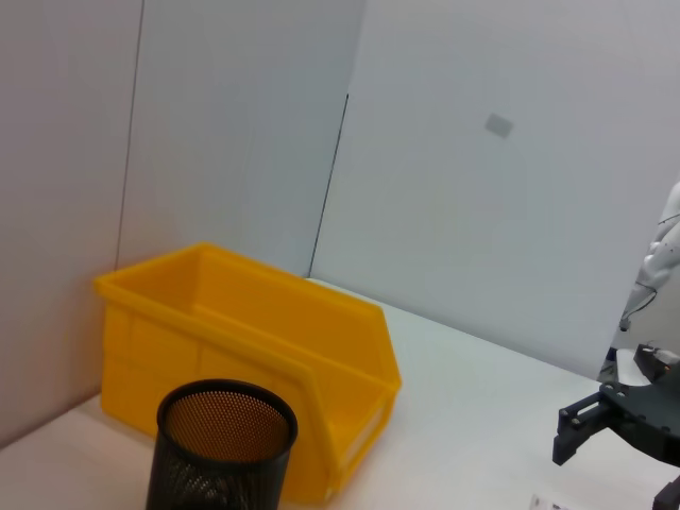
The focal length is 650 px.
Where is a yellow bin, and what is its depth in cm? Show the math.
Location: (310, 337)
Edge pixels: (105, 319), (385, 422)
Size in the image = √((385 − 105)² + (422 − 319)²) = 298 px
True size ≈ 23.7 cm
Distance from the camera = focal length × true size ÷ size in the image = 650 × 23.7 ÷ 298 = 51.7 cm
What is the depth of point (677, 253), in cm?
179.2
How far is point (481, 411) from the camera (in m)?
0.661
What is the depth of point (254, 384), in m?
0.419
